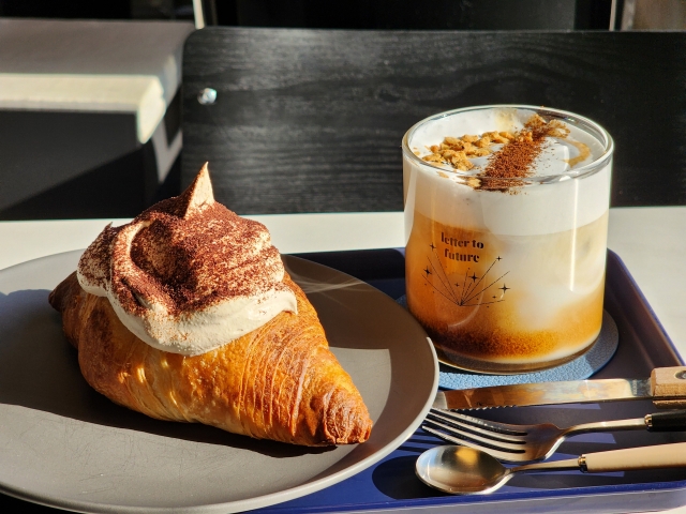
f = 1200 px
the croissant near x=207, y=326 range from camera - 17.2 in
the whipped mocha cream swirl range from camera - 17.7 in
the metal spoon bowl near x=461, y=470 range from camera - 16.6 in
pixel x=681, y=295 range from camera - 22.2 in
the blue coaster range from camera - 19.1 in
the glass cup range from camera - 18.0 in
